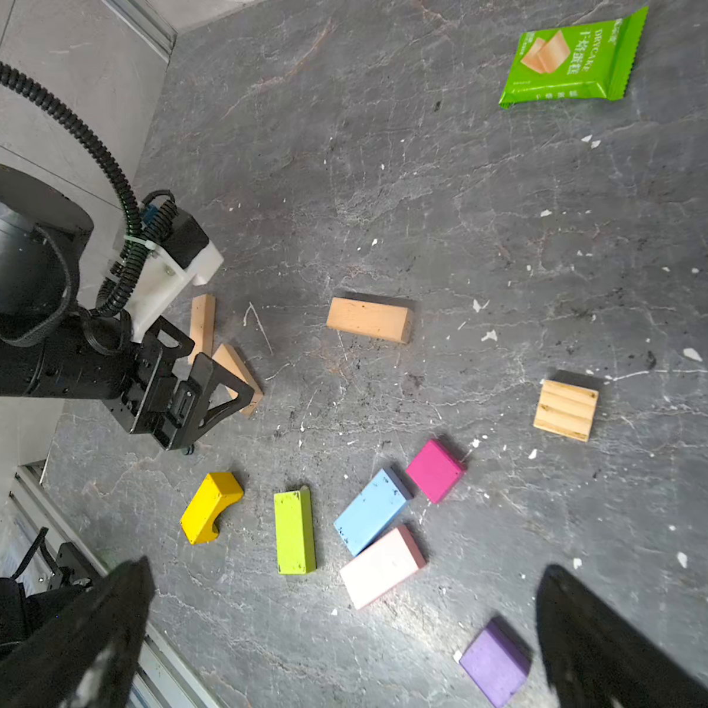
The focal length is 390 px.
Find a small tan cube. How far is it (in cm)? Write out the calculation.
Position in the image: (564, 414)
Opposite edges: (560, 434), (571, 385)
Span in pixels = sqrt((571 - 560)^2 + (434 - 385)^2) = 50 px
Real span: about 2.9 cm
Distance = focal length * real span / span in pixels = 390 * 2.9 / 50 = 22.6 cm
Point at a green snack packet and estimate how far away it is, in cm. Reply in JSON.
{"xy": [573, 62], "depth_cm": 27.5}
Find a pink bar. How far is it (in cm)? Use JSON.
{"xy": [392, 559], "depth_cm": 27.9}
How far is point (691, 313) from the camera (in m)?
0.23
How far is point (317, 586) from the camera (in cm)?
32.4
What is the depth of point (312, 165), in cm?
41.7
